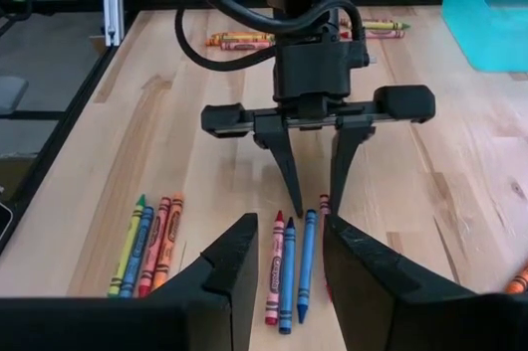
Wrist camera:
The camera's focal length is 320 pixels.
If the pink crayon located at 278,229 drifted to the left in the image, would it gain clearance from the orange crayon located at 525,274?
yes
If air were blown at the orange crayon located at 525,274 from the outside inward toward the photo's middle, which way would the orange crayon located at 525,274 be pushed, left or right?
left
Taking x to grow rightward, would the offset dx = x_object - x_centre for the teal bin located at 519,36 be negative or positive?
positive
